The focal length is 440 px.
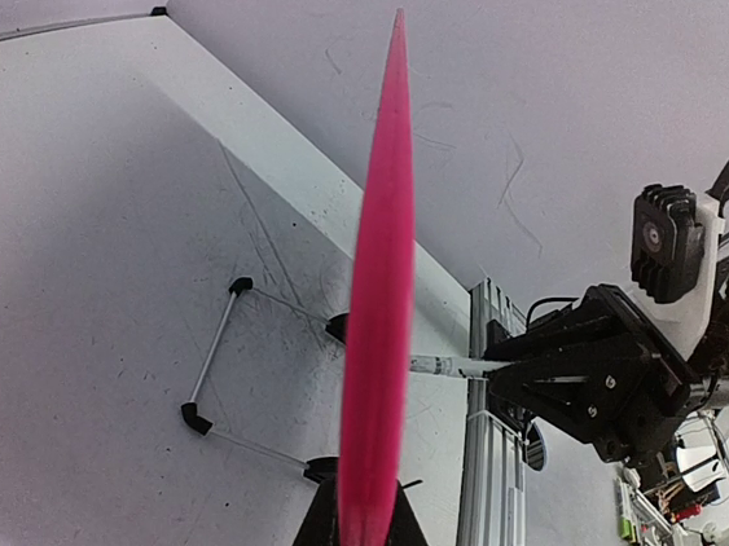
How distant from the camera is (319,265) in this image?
49.6cm

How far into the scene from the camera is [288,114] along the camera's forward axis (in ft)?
2.263

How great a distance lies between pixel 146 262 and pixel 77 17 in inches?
16.71

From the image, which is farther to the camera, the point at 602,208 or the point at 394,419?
the point at 602,208

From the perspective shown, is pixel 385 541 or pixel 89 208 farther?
pixel 89 208

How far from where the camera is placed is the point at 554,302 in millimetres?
757

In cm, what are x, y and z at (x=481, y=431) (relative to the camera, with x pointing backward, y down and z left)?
(-50.9, 19.6, -14.4)

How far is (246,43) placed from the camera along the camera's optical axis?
63.9 centimetres

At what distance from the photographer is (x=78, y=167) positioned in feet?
1.075

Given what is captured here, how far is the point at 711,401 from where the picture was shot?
8.43 inches

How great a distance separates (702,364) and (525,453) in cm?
38.9

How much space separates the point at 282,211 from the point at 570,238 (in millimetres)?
480

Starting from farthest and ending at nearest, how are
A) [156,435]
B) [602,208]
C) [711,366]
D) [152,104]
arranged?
[602,208] → [152,104] → [156,435] → [711,366]

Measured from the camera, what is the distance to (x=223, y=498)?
0.862ft

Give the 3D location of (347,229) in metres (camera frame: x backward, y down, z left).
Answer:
(-0.586, -0.058, 0.022)

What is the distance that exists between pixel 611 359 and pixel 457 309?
48.7cm

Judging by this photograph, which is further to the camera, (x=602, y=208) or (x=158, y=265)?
(x=602, y=208)

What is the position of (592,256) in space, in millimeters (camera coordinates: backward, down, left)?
(-696, -27, -395)

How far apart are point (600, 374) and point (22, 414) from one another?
32.3 centimetres

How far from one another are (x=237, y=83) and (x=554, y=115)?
1.604ft

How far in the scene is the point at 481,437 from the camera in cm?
50.1

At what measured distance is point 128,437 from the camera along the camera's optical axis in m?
0.242

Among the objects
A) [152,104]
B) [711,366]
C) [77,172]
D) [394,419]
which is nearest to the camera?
[394,419]
